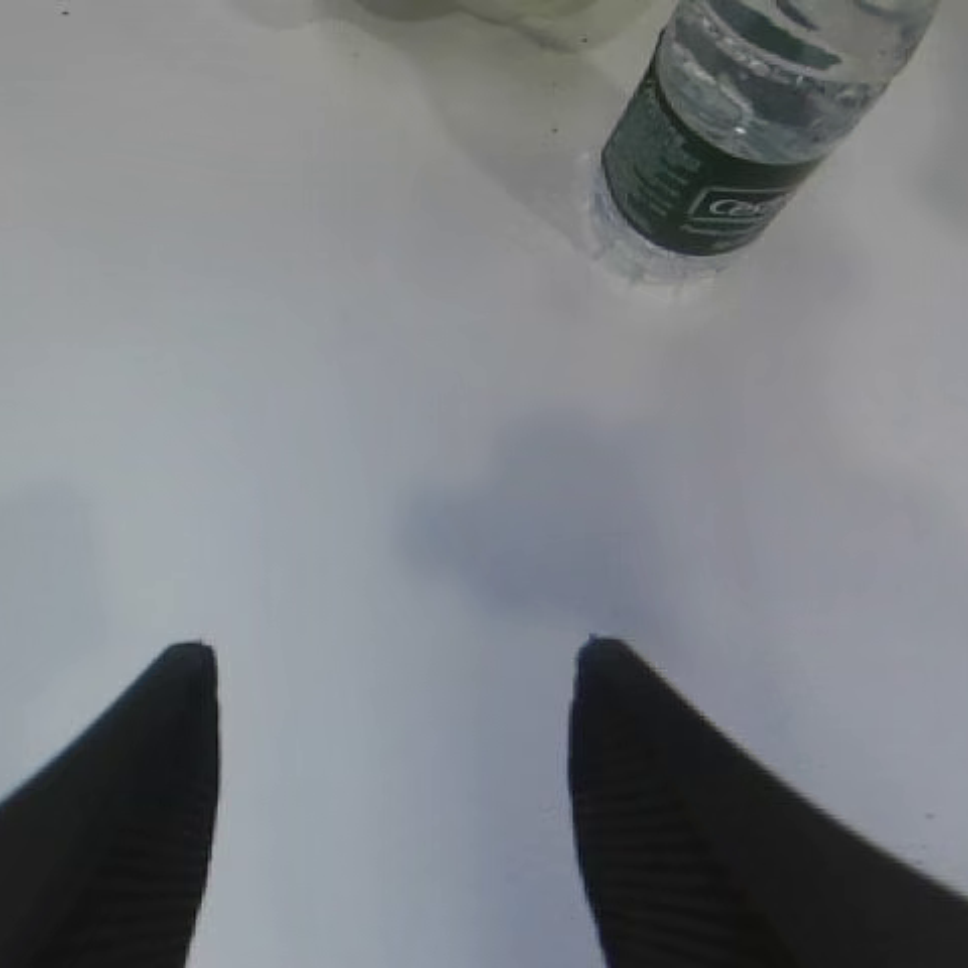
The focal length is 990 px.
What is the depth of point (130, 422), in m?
0.322
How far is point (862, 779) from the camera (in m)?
0.305
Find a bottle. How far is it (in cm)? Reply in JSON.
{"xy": [755, 85], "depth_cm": 25.2}
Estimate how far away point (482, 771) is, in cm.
29.8
